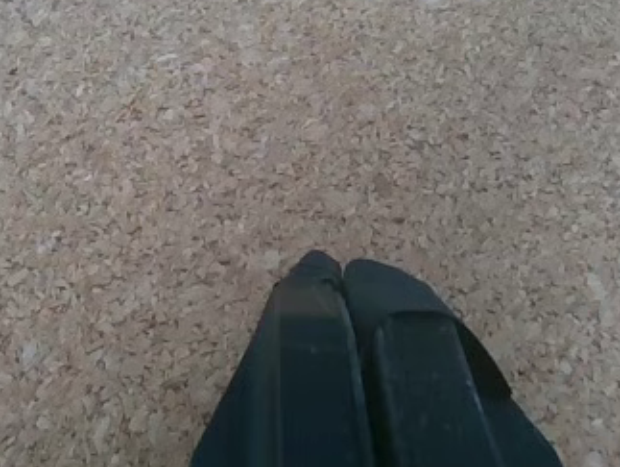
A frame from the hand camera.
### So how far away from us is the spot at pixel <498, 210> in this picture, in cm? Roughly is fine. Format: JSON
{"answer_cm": 11}

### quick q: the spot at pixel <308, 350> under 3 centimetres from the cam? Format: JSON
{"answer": false}

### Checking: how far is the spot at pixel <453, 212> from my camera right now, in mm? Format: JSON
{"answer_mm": 113}

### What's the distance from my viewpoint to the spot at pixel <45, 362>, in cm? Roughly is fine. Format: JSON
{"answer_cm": 10}

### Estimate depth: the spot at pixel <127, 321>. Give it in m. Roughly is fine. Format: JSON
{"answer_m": 0.10}

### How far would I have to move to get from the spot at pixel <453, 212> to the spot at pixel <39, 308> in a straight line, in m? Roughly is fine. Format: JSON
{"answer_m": 0.06}

